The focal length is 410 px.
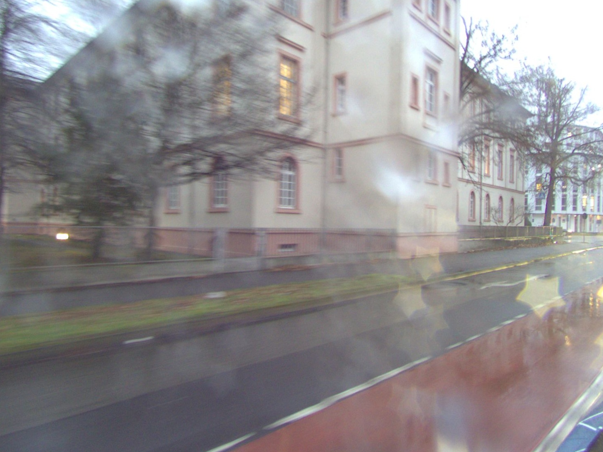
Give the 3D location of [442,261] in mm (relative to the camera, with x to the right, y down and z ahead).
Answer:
(5267, 1284, 15763)

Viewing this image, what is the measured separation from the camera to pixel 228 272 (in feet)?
35.4

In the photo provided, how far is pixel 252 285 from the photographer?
355 inches

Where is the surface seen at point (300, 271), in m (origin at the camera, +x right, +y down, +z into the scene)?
(-0.05, 1.25, 11.74)

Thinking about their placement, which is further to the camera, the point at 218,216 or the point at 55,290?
the point at 218,216

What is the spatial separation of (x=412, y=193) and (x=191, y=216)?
969 cm

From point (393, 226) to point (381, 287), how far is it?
7.28m

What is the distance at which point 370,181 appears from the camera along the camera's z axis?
1719 centimetres

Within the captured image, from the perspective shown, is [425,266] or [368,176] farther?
[368,176]

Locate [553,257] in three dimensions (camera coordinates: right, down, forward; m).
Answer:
(12.11, 1.47, 20.76)

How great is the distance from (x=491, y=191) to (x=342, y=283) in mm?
31215

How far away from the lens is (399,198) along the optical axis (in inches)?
644

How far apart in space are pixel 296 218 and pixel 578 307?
11.0 m

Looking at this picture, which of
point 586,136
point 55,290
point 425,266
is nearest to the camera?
point 55,290

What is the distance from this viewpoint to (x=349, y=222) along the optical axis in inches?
703

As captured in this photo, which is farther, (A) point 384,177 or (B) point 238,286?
(A) point 384,177

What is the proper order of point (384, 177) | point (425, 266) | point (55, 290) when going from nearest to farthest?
point (55, 290) → point (425, 266) → point (384, 177)

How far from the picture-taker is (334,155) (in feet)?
60.6

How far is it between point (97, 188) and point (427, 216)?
1335cm

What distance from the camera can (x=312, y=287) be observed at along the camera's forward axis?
28.9ft

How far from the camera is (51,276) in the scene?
7.71 metres

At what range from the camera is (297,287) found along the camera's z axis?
8878 mm

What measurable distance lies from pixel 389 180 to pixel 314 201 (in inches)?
134
